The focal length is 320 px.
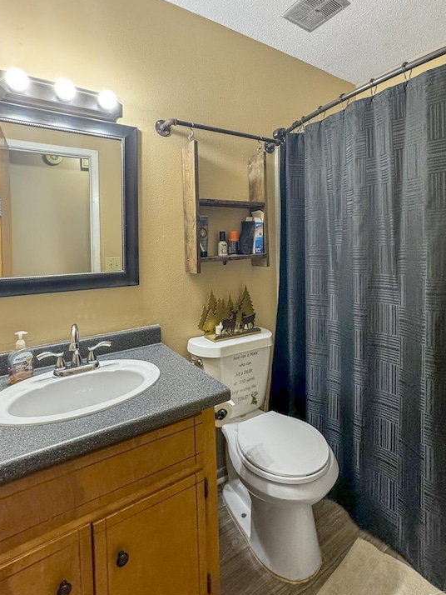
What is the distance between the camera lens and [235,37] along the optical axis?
5.35 feet

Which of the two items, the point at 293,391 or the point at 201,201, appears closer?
the point at 201,201

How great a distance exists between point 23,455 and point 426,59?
171 cm

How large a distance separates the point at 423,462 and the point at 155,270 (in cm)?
135

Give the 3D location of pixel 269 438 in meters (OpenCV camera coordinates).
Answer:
(0.20, 0.61, 1.40)

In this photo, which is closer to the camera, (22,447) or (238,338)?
(22,447)

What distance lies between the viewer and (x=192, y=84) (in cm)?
154

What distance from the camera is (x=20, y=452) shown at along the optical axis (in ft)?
2.49

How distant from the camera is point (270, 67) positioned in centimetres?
176

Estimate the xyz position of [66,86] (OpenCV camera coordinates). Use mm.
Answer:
(-582, -793, 1214)

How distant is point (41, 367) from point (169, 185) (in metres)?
0.94

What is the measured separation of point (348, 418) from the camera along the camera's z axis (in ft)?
5.13

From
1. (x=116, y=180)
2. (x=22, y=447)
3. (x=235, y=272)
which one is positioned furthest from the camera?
(x=235, y=272)

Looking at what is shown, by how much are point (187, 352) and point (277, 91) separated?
1.54 metres

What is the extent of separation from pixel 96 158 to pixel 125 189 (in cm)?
16

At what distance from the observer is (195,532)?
3.47 feet

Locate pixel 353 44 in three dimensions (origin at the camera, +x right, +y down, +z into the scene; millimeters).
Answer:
(716, -1387, 1683)

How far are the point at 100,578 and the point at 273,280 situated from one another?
4.80 ft

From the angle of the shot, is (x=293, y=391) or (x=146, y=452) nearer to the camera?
(x=146, y=452)

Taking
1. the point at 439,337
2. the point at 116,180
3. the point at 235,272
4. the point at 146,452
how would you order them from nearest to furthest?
1. the point at 146,452
2. the point at 439,337
3. the point at 116,180
4. the point at 235,272

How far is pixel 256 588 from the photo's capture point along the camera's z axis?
1.28 metres

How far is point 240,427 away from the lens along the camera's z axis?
1.49 metres

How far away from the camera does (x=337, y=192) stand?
151 cm
